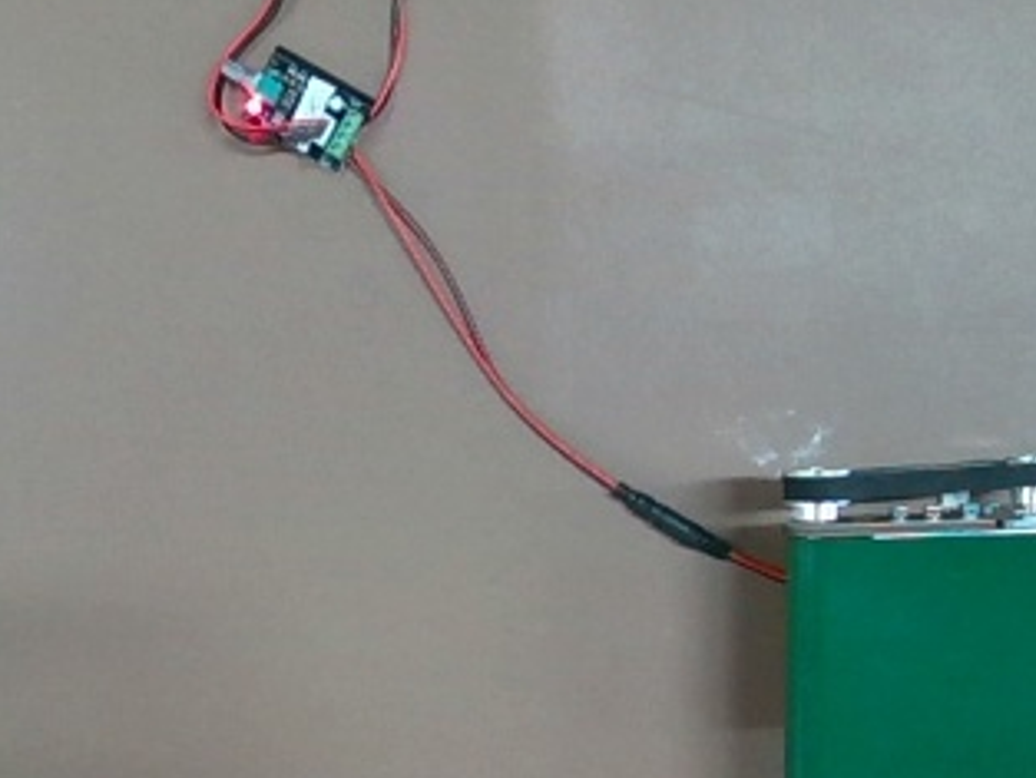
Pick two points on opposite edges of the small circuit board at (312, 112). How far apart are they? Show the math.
Actual size: about 5.0 cm
Edge pixels: (255, 79), (355, 137)
Apparent size = sqrt((355 - 255)^2 + (137 - 79)^2) = 116 px
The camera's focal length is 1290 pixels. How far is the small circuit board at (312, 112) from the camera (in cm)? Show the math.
Depth = focal length * actual size / apparent size = 1290 * 5.0 / 116 = 55.6 cm
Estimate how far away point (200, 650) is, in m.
0.606
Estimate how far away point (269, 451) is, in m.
0.589
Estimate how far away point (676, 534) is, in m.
0.588
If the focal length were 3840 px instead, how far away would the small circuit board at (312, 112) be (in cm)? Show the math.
Depth = focal length * actual size / apparent size = 3840 * 5.0 / 116 = 165.5 cm
